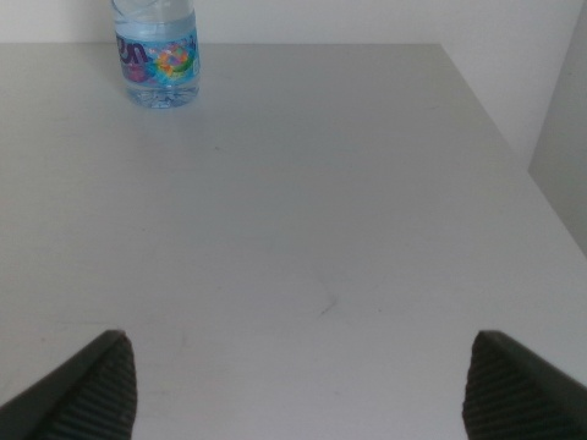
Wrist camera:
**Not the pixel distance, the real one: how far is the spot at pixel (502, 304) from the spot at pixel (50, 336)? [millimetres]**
239

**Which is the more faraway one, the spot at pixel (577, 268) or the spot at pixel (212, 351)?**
spot at pixel (577, 268)

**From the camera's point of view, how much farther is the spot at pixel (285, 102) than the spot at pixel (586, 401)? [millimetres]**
410

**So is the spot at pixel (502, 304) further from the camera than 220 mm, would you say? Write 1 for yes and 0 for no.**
1

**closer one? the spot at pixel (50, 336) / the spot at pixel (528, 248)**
spot at pixel (50, 336)

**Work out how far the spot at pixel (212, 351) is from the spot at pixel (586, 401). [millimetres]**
206

